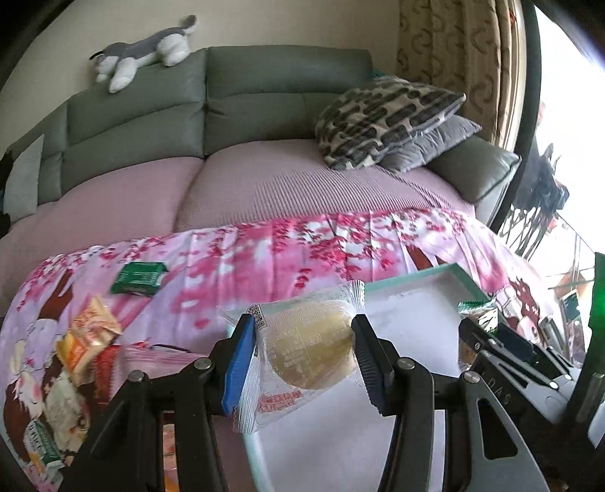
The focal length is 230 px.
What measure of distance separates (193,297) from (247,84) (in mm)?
886

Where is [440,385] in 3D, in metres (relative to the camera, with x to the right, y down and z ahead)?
(0.048, 0.044, 0.062)

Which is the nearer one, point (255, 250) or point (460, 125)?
point (255, 250)

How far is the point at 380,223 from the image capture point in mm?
374

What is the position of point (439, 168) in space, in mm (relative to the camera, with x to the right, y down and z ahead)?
(418, -278, 576)

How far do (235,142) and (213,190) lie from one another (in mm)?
427

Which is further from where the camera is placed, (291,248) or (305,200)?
(305,200)

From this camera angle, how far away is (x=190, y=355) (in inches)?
6.10

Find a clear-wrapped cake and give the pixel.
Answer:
[308, 344]

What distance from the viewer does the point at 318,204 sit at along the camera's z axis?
415 mm

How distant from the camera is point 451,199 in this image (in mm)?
514

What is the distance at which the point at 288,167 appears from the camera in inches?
20.39

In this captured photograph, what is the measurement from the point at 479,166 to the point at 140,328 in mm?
836

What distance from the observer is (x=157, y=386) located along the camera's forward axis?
6.0 centimetres

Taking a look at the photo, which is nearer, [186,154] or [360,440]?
[360,440]

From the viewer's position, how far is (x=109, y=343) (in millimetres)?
181

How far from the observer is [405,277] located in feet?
0.81

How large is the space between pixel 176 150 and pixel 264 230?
2.237 ft
